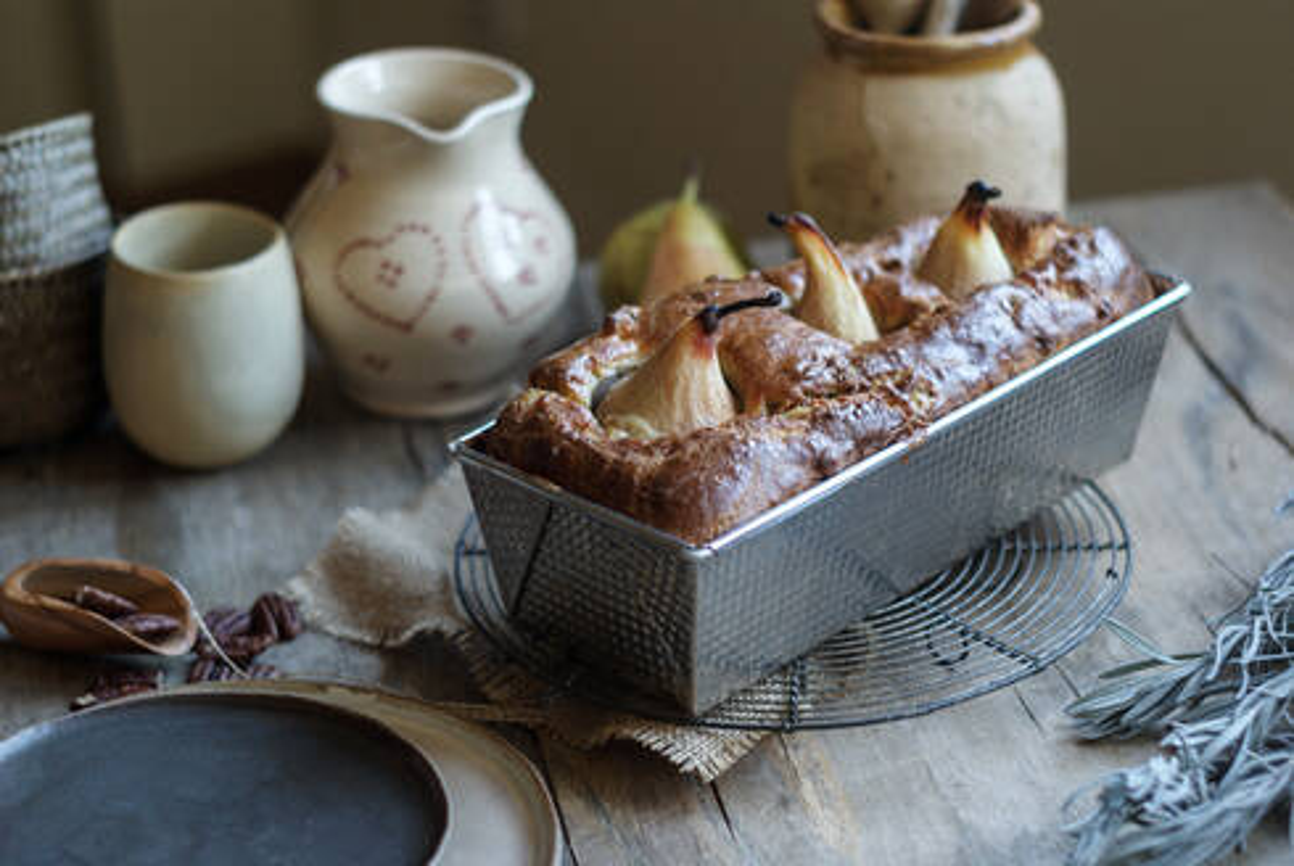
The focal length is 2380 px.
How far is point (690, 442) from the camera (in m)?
0.780
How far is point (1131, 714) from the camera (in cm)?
80.4
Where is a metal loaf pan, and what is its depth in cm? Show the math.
Position in the image: (812, 532)
Endpoints: (521, 627), (1144, 405)
Size in the image = sqrt((1144 - 521)^2 + (627 - 405)^2) = 661 px
Real size: about 22.4 cm
Depth = focal length * real size / size in the image = 2380 * 22.4 / 661 = 80.7 cm
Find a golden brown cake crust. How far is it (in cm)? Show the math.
Position in the image: (814, 373)
Endpoints: (497, 458), (1136, 267)
Size in the image = sqrt((1136 - 497)^2 + (458 - 267)^2) = 667 px
Real size: about 23.0 cm
Depth = focal length * real size / size in the image = 2380 * 23.0 / 667 = 82.1 cm
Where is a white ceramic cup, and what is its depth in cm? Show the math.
Position in the image: (202, 331)
Endpoints: (196, 201), (207, 466)
Size in the image = sqrt((207 - 196)^2 + (466 - 201)^2) = 265 px
Real size: about 10.5 cm
Depth = focal length * real size / size in the image = 2380 * 10.5 / 265 = 94.3 cm
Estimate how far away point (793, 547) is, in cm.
78.0
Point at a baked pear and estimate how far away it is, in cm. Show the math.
Position in the image: (677, 381)
Endpoints: (619, 436), (775, 291)
Size in the image = sqrt((775 - 619)^2 + (436 - 291)^2) = 213 px
Real size: about 7.2 cm
Depth = focal length * real size / size in the image = 2380 * 7.2 / 213 = 80.5 cm
